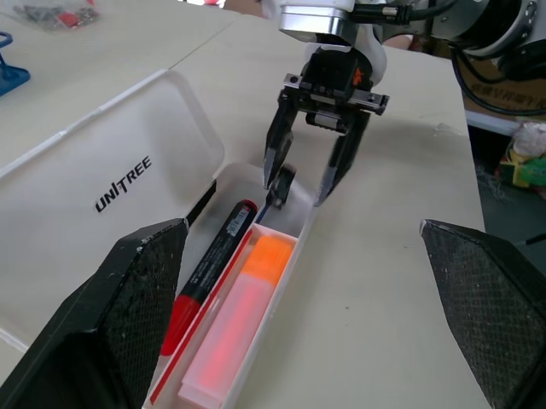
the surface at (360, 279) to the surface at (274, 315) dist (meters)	0.071
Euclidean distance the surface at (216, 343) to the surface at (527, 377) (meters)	0.161
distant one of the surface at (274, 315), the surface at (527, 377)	surface at (274, 315)
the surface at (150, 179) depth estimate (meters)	0.237
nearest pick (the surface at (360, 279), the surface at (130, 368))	surface at (130, 368)
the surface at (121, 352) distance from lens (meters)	0.061
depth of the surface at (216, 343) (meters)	0.192
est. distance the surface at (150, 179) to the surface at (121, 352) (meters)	0.191
